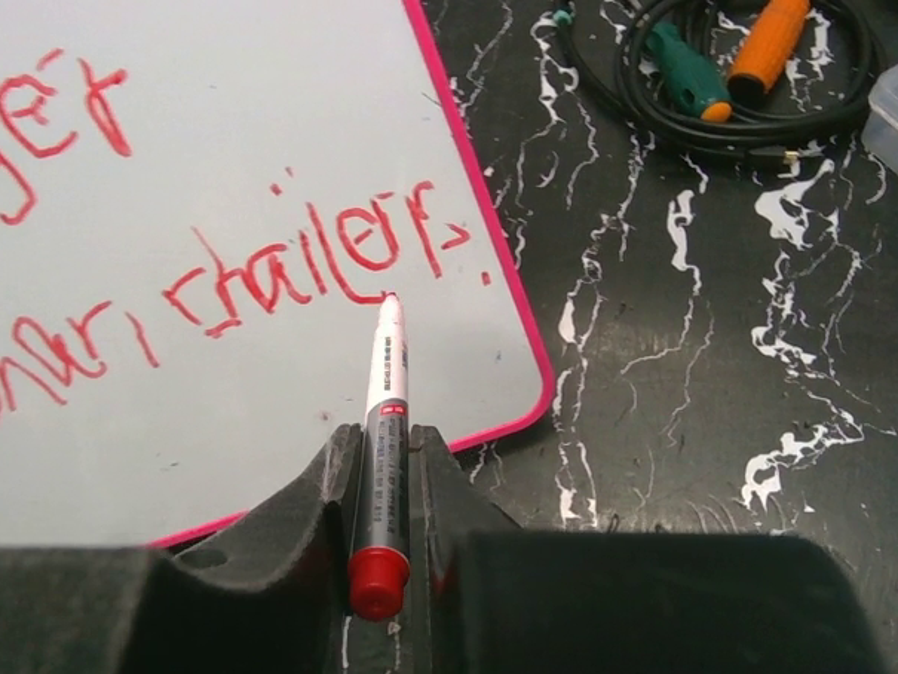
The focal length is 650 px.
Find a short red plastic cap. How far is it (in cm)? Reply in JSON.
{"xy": [377, 564], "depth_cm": 10.5}
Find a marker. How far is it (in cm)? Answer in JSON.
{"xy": [380, 526], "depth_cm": 11.3}
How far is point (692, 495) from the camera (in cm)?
30.9
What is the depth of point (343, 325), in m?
0.294
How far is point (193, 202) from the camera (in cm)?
27.0
